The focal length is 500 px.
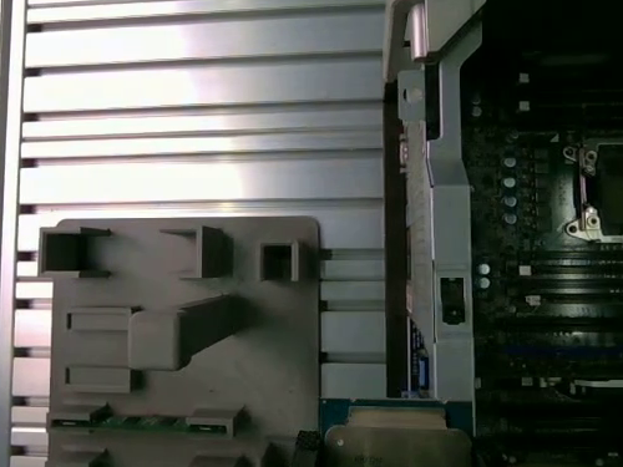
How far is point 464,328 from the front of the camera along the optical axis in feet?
0.68

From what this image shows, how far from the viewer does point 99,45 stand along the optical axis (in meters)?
0.42

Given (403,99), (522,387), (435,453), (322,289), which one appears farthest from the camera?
(322,289)

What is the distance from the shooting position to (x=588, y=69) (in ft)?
1.11

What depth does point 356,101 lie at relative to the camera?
15.09 inches

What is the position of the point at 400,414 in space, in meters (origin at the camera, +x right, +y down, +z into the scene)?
(0.028, 0.056, 0.154)

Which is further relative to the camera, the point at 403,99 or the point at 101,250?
the point at 101,250

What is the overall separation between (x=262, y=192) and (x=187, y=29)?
15.3 cm

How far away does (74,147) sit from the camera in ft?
1.38

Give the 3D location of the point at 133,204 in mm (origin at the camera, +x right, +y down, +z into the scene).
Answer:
(-146, -24, 408)

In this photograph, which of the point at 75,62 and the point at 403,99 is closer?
the point at 403,99

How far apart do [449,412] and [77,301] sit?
13.03 inches

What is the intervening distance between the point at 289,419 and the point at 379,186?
0.19 meters

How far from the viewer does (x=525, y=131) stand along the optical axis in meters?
0.34

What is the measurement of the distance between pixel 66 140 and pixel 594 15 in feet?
1.31

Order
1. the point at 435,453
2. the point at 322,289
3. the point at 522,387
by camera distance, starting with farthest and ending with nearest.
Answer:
the point at 322,289 > the point at 522,387 > the point at 435,453

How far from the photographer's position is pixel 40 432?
404 mm

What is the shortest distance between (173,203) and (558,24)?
29.9 cm

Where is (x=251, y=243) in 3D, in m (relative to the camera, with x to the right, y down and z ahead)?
(-0.046, 0.008, 0.383)

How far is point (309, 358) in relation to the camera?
37.5cm

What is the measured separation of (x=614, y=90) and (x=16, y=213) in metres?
0.48

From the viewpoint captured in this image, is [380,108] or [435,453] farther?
[380,108]

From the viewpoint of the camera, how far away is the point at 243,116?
1.303ft
